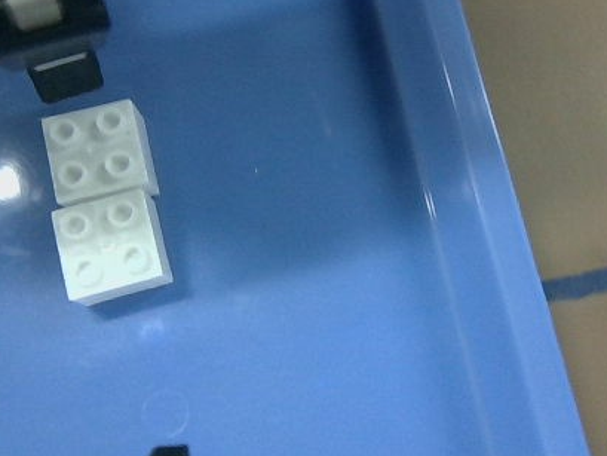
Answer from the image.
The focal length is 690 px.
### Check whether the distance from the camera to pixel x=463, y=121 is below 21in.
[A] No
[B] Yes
[B]

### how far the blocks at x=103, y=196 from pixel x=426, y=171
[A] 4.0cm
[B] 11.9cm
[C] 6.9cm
[B]

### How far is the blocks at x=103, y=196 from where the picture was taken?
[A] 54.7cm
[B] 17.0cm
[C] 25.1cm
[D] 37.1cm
[C]

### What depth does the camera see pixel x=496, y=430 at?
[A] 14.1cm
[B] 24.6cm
[B]

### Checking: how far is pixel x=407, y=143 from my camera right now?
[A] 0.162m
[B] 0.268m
[B]

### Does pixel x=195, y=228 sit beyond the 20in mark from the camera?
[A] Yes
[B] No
[B]

